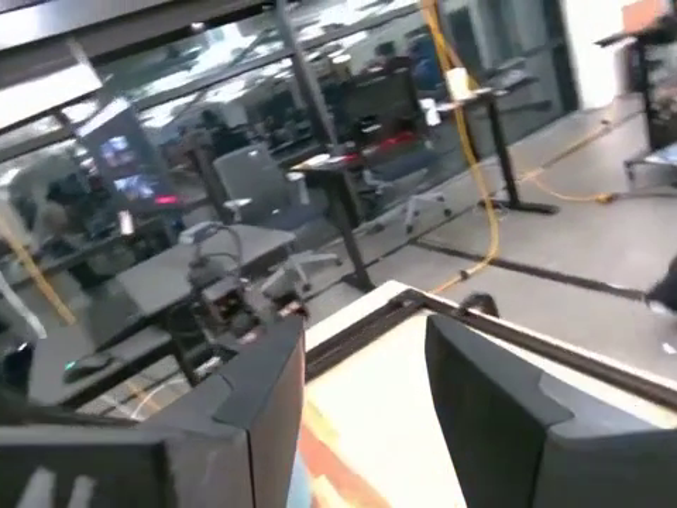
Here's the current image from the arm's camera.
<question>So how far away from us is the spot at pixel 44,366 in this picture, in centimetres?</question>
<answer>128.6 centimetres</answer>
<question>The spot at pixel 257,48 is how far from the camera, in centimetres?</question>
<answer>383.4 centimetres</answer>
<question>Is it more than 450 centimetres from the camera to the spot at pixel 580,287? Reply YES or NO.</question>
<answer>NO</answer>
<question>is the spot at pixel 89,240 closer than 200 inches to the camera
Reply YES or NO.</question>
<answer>YES</answer>
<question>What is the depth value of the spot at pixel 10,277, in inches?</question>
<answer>131.7 inches</answer>
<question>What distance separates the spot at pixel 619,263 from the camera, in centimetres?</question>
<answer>251.9 centimetres</answer>
